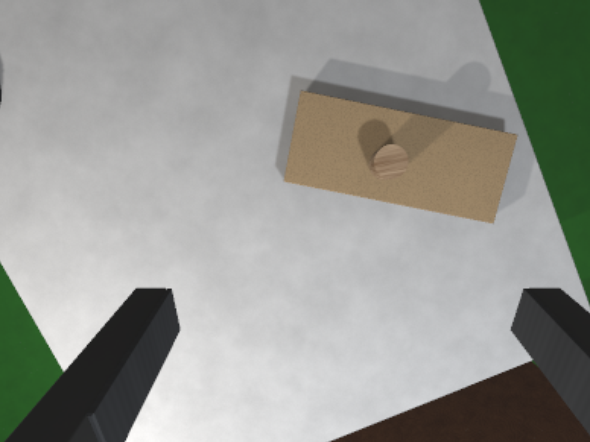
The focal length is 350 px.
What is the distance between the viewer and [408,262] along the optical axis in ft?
1.43

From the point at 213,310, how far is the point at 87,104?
29.5cm

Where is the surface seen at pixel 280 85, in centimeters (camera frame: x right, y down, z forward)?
(-1.7, -15.9, 42.6)

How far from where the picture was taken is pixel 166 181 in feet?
1.45

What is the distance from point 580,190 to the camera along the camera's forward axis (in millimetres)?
1091

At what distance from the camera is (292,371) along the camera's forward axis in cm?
45.5

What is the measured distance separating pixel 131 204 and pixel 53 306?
173mm

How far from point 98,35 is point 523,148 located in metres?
0.52

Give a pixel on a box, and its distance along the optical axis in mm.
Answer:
(434, 148), 395 mm

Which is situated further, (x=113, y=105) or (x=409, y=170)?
(x=113, y=105)

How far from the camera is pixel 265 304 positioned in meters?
0.45

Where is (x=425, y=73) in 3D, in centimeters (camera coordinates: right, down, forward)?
(15.3, -17.2, 41.5)

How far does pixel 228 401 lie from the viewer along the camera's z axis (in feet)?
1.52

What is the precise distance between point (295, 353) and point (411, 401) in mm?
168

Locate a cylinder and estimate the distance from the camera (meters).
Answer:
[388,163], 0.364 meters

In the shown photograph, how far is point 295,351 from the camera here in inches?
17.83

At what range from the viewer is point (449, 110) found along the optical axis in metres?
0.42
